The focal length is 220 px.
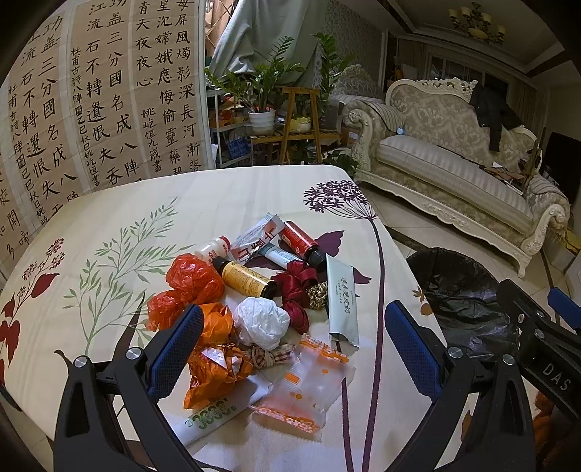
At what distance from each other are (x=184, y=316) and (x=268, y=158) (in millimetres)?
1441

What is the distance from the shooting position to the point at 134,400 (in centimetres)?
4.0

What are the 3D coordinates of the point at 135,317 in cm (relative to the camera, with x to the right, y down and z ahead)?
(-16.0, 7.4, 17.6)

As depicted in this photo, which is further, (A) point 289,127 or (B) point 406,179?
(B) point 406,179

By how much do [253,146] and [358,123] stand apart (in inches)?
30.48

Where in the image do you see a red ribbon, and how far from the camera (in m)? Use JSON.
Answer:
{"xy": [294, 287], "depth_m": 0.188}

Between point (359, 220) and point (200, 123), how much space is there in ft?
3.152

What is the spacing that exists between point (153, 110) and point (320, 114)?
905 mm

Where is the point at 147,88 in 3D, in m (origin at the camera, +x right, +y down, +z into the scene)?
(-0.598, -0.638, 0.598)

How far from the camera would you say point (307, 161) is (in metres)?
1.374

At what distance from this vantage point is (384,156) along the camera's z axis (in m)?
1.369

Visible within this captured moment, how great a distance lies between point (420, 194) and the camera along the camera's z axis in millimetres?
1344

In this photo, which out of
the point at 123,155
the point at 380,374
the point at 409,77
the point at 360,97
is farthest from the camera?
the point at 409,77

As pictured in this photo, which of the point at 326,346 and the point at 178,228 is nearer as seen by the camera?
the point at 326,346

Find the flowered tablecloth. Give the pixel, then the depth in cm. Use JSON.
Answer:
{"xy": [224, 203], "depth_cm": 33.4}

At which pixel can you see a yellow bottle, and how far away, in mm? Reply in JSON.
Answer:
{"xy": [246, 279], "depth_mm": 195}

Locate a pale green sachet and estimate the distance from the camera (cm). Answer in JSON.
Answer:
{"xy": [341, 301], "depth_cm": 18.4}

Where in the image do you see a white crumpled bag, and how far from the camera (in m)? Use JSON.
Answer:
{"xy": [261, 322], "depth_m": 0.146}

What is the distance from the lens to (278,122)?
3.679 ft

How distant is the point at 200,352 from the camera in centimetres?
12.2

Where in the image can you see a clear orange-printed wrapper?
[308,385]

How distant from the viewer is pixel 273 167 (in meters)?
0.442

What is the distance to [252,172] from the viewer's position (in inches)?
16.70
